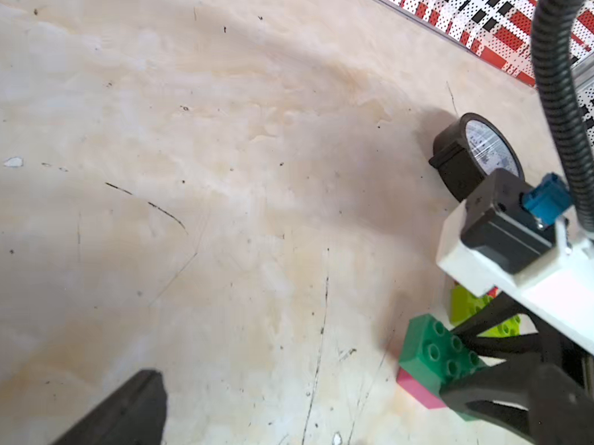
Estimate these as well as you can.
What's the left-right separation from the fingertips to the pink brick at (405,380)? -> Right: 4.1 centimeters
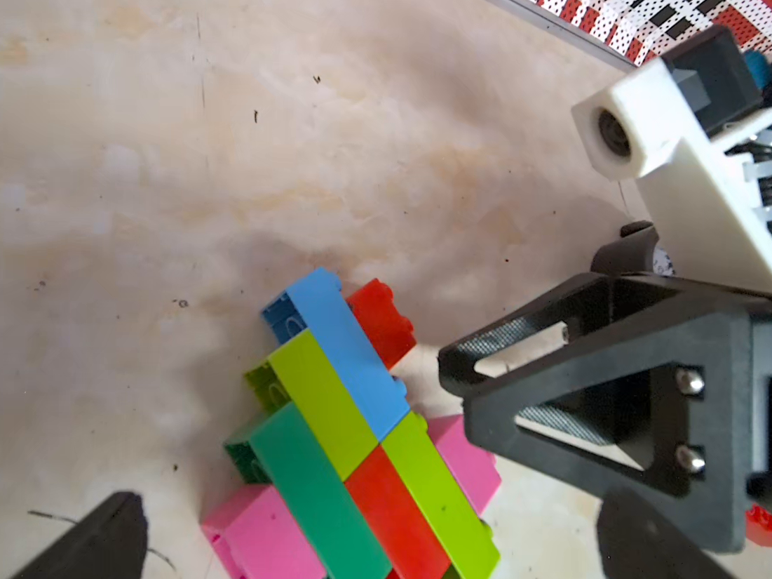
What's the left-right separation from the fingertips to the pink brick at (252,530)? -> Left: 3.5 centimeters
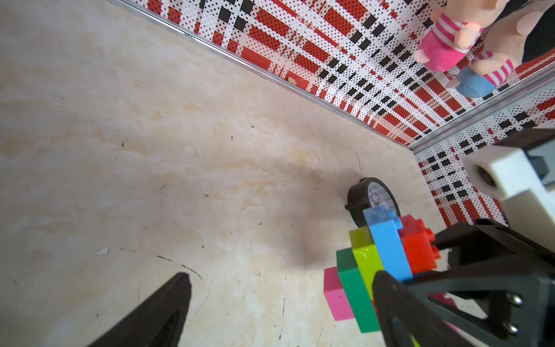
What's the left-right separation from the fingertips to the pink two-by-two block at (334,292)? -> Right: 5.1 centimeters
